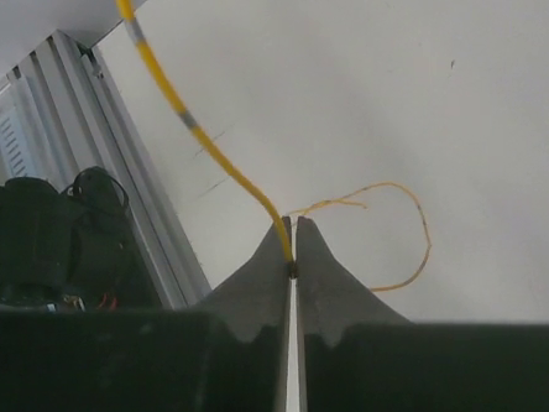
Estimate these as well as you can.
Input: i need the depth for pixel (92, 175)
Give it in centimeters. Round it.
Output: I'd say 48 cm.
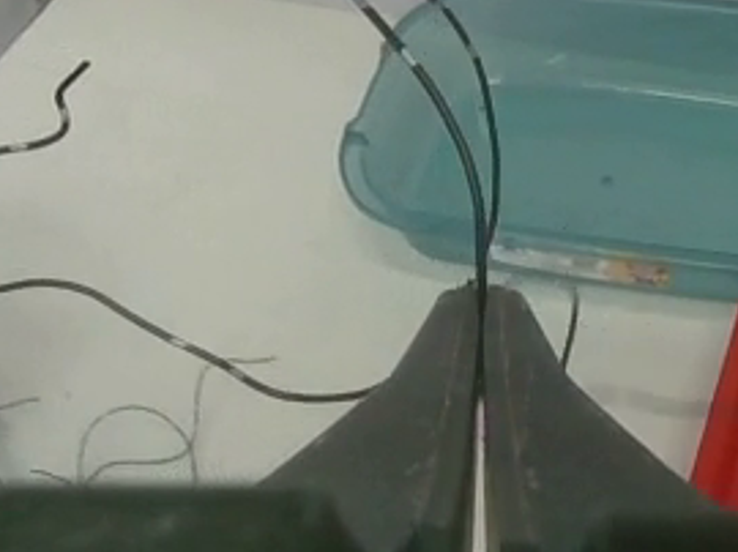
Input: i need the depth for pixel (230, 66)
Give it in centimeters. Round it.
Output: I'd say 99 cm.
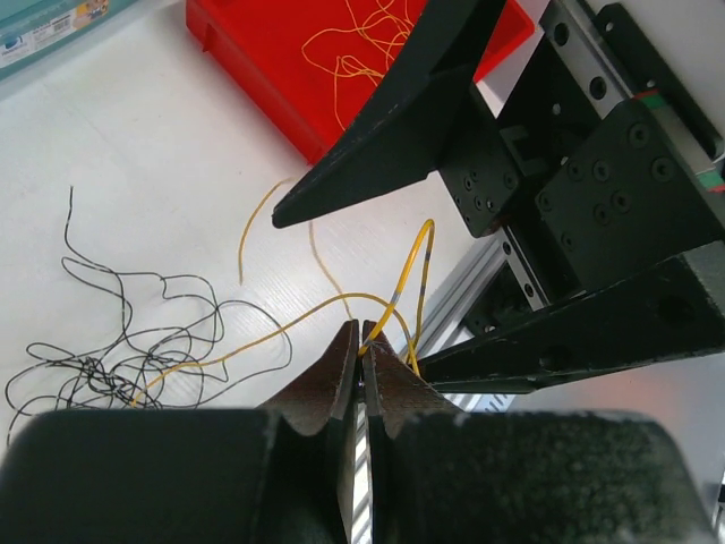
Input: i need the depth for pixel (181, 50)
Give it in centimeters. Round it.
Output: I'd say 51 cm.
